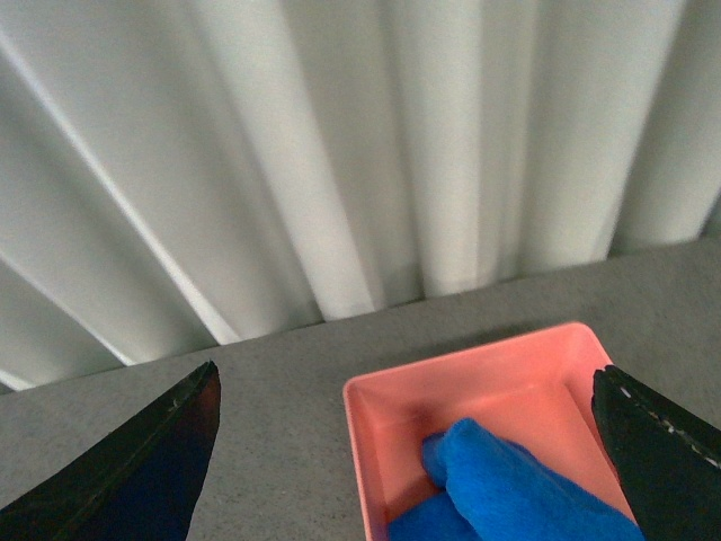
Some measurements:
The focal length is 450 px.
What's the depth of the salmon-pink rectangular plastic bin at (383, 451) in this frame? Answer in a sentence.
The salmon-pink rectangular plastic bin at (383, 451) sits about 48.7 cm away.

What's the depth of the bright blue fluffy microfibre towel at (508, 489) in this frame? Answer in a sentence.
The bright blue fluffy microfibre towel at (508, 489) sits about 31.6 cm away.

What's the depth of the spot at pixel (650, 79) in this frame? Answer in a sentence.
The spot at pixel (650, 79) sits about 38.9 cm away.

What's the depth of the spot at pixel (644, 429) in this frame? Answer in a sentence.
The spot at pixel (644, 429) sits about 8.2 cm away.

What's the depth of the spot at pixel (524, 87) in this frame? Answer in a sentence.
The spot at pixel (524, 87) sits about 43.0 cm away.

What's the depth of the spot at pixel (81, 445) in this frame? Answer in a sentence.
The spot at pixel (81, 445) sits about 57.1 cm away.

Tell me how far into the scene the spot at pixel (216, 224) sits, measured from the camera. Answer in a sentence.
It's 49.0 cm away.

